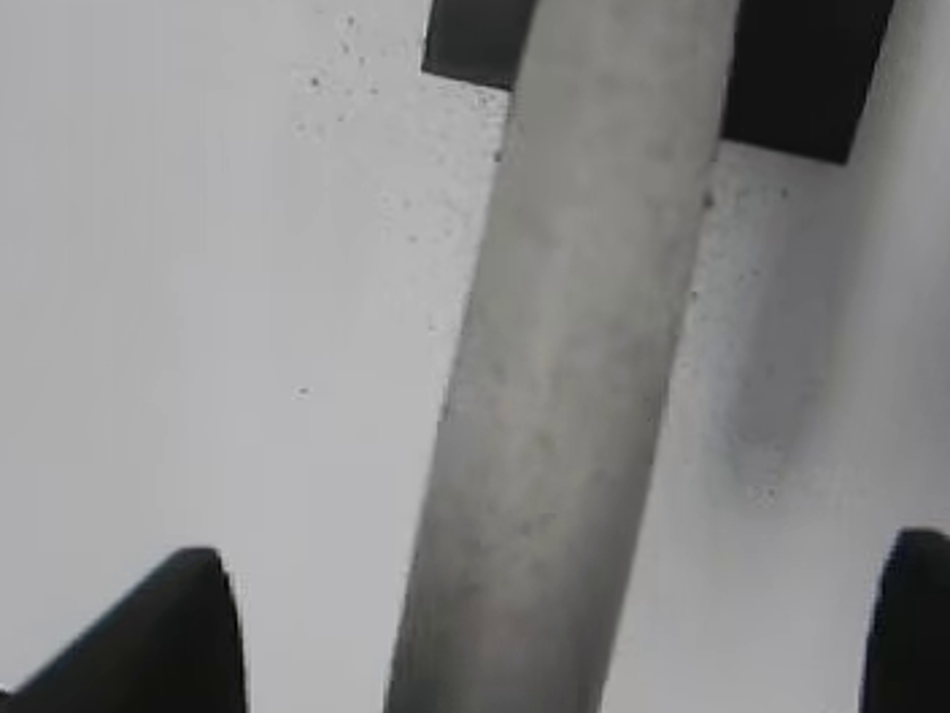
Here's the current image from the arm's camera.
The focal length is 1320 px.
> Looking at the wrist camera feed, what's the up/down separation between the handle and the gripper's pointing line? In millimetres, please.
Target offset 35 mm up.
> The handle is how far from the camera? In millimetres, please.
103 mm or so.
